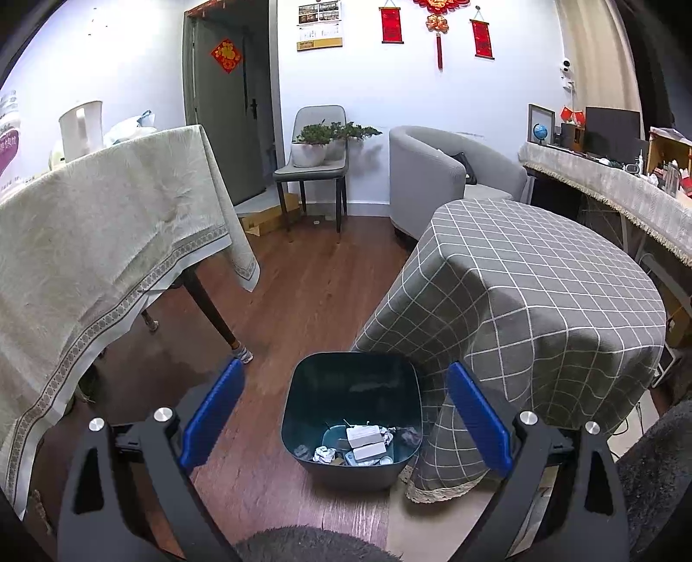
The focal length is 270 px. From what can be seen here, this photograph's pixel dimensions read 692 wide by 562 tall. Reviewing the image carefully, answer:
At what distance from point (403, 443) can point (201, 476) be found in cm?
53.2

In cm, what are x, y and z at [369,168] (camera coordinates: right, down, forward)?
(17.8, -81.8, 171.2)

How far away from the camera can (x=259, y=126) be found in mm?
2372

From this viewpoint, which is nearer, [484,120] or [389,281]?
[389,281]

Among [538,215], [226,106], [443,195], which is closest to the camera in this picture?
[538,215]

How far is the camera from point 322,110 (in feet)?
4.842

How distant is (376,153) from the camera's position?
1.644 metres

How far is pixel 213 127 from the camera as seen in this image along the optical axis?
1881 mm

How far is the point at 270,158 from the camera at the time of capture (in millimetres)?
2689

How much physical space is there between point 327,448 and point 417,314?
1.310 feet

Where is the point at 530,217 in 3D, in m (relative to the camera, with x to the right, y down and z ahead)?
(0.395, -0.147, 0.450)

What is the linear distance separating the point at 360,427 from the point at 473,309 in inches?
15.95

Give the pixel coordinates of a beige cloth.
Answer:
(100, 234)

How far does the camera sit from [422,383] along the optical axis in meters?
0.493

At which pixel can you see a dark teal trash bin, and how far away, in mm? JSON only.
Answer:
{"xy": [353, 389], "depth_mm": 560}

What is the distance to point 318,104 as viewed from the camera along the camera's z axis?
1.495m

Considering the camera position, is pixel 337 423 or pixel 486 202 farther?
pixel 337 423

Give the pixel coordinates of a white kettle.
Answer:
(82, 130)

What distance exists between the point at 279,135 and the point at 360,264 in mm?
1174

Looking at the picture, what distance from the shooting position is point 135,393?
2.212 ft
